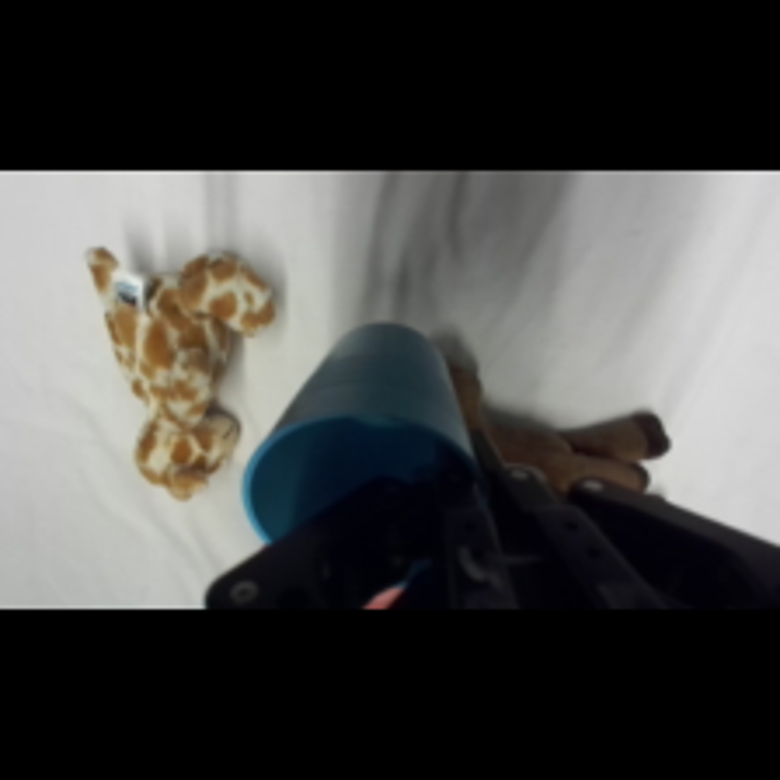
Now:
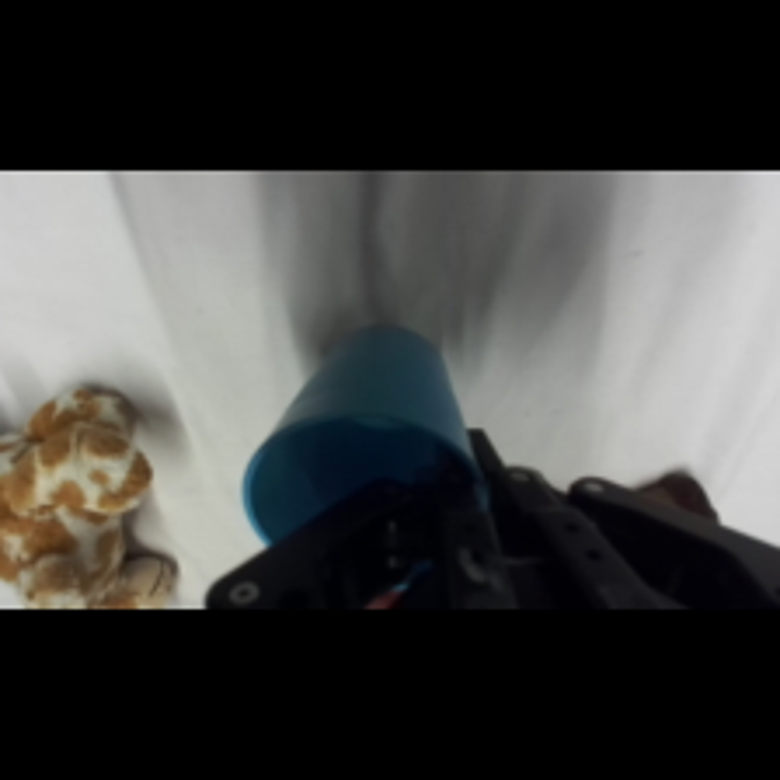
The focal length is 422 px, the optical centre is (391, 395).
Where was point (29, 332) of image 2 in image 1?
[196, 206]
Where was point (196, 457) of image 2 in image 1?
[288, 331]
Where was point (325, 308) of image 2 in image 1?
[416, 227]
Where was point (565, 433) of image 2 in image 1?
[569, 357]
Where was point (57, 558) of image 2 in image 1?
[200, 354]
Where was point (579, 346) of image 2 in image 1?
[587, 288]
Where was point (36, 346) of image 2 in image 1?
[197, 218]
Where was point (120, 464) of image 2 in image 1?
[261, 295]
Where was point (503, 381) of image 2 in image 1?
[530, 306]
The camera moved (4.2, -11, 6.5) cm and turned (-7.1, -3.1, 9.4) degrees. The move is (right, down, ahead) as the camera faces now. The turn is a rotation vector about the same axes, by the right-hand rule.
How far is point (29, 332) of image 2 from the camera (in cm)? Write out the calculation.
Match in image 1: (196, 206)
Lens distortion: small
With the camera's turn undone = (196, 206) rotated by (7.1, 3.1, -9.4) degrees = (179, 180)
Disparity in y = 180 - 332 = -152 px
Pixels from centre = 180 - 395 = -215 px
Depth = (focal length × move down - pixels from centre × move ahead) / disparity = (422 × (-11) - (-215) × 6.5) / (-152) = (-4642 - (-1397.5)) / (-152) = -3244.5 / (-152) = 21.3 cm
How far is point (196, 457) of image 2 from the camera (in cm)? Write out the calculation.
Match in image 1: (288, 331)
Lens distortion: small
With the camera's turn undone = (288, 331) rotated by (7.1, 3.1, -9.4) degrees = (296, 294)
Disparity in y = 294 - 457 = -163 px
Pixels from centre = 294 - 395 = -101 px
Depth = (focal length × move down - pixels from centre × move ahead) / disparity = (422 × (-11) - (-101) × 6.5) / (-163) = (-4642 - (-656.5)) / (-163) = -3985.5 / (-163) = 24.5 cm
